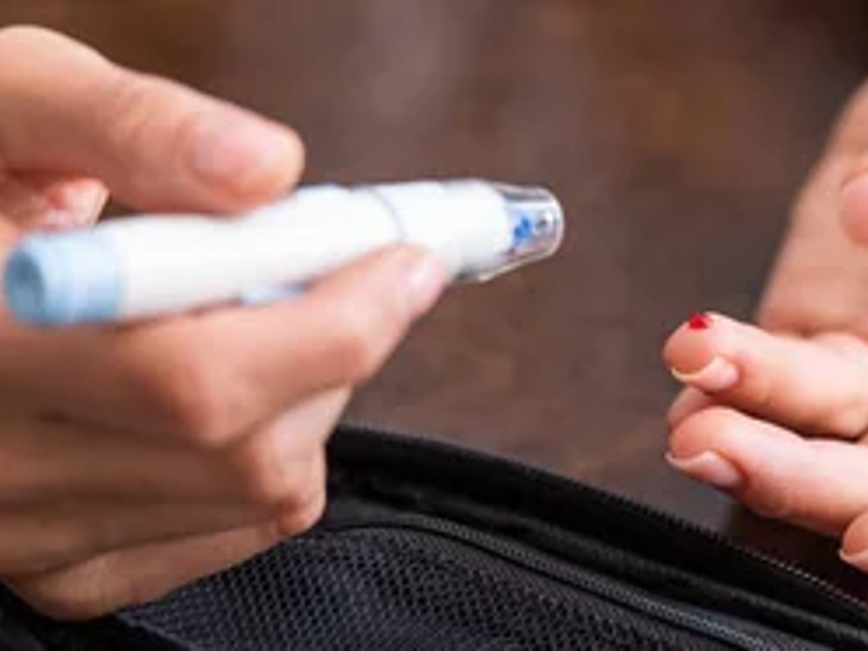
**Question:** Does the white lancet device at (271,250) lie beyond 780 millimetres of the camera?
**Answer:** No.

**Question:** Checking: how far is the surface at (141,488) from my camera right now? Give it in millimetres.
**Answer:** About 634 millimetres.

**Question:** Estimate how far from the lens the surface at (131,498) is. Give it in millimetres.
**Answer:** About 641 millimetres.

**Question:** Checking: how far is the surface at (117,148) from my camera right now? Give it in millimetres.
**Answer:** About 615 millimetres.

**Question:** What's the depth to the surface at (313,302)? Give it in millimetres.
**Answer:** About 601 millimetres.

